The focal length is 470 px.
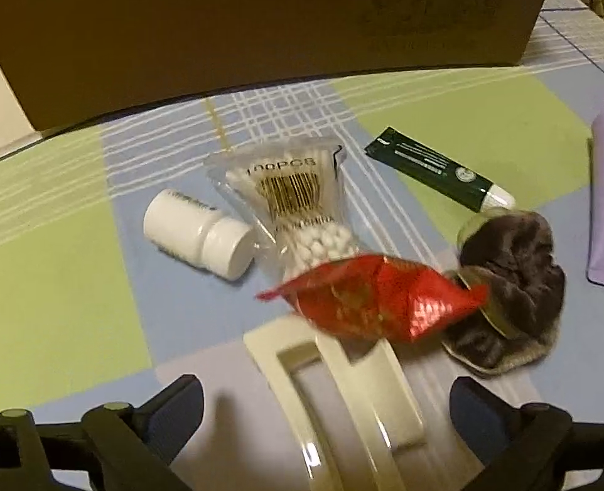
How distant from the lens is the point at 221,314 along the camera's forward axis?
0.198 m

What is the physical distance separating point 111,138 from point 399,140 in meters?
0.166

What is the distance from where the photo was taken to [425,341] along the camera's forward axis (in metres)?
0.188

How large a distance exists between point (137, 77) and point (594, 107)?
0.302m

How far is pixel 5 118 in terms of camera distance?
27.3cm

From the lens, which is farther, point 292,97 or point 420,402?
point 292,97

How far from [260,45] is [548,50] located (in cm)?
22.7

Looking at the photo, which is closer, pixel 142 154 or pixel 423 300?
pixel 423 300

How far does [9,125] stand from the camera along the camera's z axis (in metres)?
0.269

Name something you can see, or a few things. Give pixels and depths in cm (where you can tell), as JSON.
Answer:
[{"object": "open cardboard box", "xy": [262, 8], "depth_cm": 22.7}, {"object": "green tube", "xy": [437, 171], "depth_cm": 22.5}, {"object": "red foil packet", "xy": [375, 309], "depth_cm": 14.4}, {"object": "dark scrunchie", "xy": [513, 297], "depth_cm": 16.5}, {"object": "white bottle", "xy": [199, 237], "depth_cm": 19.1}, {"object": "cream hair clip", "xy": [337, 410]}]

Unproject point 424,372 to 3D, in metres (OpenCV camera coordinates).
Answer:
(0.050, 0.051, 0.182)

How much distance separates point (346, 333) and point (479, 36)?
0.225 metres

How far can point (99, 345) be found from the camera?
0.190m

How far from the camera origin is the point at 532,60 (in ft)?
0.984

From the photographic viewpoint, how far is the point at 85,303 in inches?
7.91

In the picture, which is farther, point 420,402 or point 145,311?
point 145,311

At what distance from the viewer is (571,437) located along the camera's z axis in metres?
0.079

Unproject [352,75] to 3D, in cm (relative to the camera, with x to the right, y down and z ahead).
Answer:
(3.1, -10.8, 28.3)
